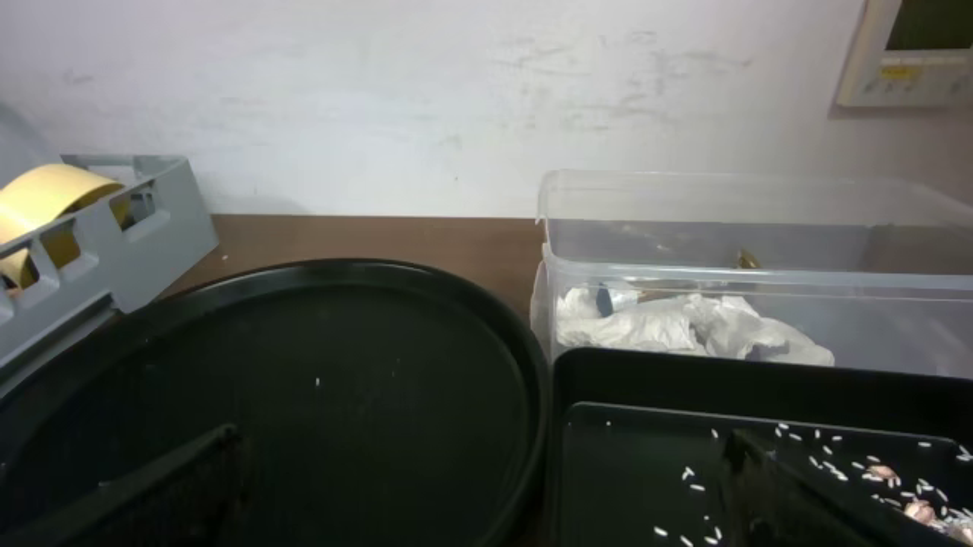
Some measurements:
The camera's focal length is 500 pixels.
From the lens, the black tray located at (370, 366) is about 14.6 inches away.
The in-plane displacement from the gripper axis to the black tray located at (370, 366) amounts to 3.4 inches to the left and 5.8 inches down.
